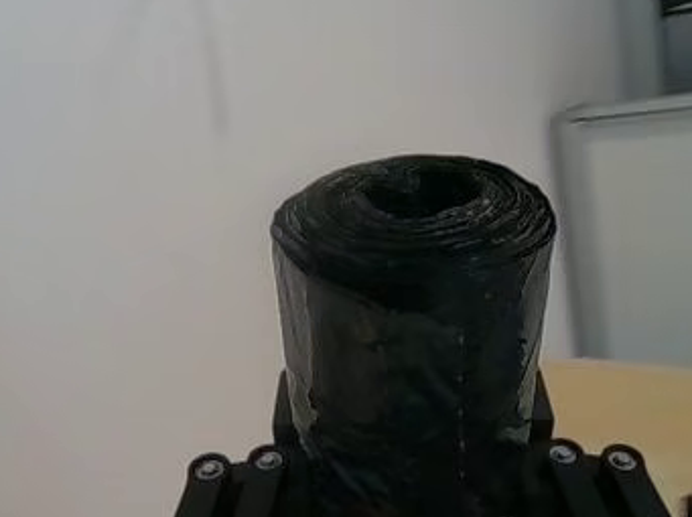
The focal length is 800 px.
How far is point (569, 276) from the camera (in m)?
0.938
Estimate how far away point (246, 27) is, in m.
0.469
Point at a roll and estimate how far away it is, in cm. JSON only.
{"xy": [412, 260], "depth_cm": 11.9}
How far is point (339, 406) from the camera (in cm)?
13.9
